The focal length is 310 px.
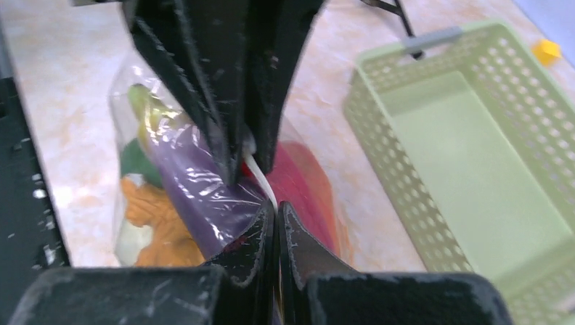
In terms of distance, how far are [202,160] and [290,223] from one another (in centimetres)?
6.4

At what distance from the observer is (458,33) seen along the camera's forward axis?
0.352 meters

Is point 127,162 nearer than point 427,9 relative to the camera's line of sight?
Yes

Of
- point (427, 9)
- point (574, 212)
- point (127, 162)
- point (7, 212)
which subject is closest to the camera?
point (127, 162)

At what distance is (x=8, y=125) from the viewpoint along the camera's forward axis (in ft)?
1.058

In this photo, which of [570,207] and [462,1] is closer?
[570,207]

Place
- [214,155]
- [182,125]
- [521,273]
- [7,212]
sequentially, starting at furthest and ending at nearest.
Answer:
[521,273]
[7,212]
[182,125]
[214,155]

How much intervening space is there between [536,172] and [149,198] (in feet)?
1.452

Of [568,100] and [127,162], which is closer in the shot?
[127,162]

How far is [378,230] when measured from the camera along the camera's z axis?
1.111 feet

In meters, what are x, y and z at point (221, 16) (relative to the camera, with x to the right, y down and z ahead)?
(-0.018, -0.039, 0.083)

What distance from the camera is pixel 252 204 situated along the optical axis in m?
0.146

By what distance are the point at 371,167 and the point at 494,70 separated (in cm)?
21.8

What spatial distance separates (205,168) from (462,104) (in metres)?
0.387

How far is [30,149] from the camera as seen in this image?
317 mm

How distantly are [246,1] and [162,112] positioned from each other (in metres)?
0.095

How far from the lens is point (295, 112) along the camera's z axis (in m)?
0.378

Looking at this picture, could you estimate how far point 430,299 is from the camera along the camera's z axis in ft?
0.104

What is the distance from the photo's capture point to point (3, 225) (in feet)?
0.945

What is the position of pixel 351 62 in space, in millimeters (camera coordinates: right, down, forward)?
(84, -134, 417)

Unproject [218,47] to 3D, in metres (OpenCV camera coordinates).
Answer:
(-0.020, -0.033, 0.090)

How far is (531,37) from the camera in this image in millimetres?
486

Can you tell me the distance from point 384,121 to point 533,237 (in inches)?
9.27
